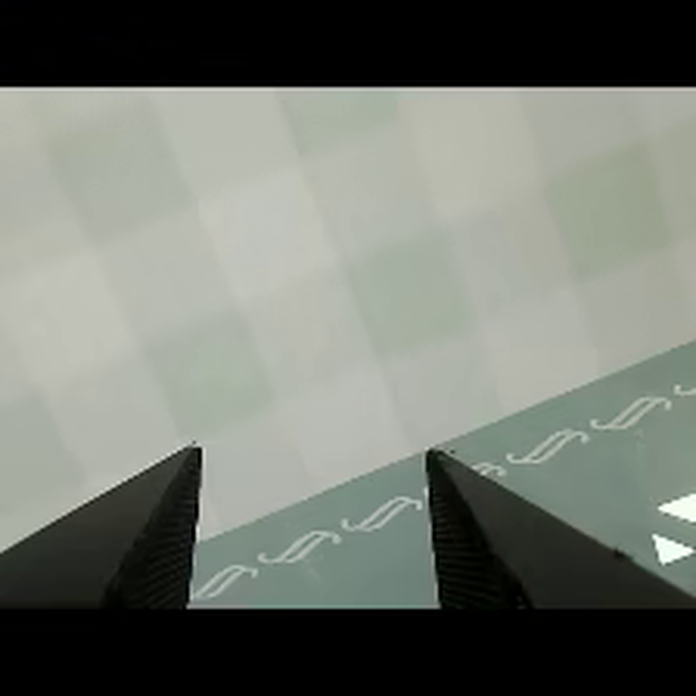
Prompt: How far is the point at column 41, row 128 from me, looking through this camera, in cm? Leave out the unit.
Response: 25

Prompt: Is the point at column 91, row 113 nearer to the camera than the point at column 570, row 495, or the other way round?
Response: point at column 91, row 113

Prompt: Depth reading at the point at column 274, row 588, in cm? Leave out the unit.
Response: 29

Prompt: Estimate the camera's range to the point at column 445, row 312. Answer in cm. Leave out the unit.
Response: 27

Prompt: Let me know the depth of the point at column 445, row 377. Answer in cm. Leave out the unit.
Response: 28

Prompt: How far would I have to move to get from the point at column 91, row 113 to the point at column 274, row 588 in a straight line, in cm? Leave out the unit.
Response: 19

Prompt: Taking depth into account, what's the distance between the point at column 41, row 128 and the point at column 445, row 377, in cm? Leave out the unit.
Response: 16

Prompt: I'd like the distance from the camera to the point at column 107, row 352. Answer in cm. Leave out the unit.
Response: 27

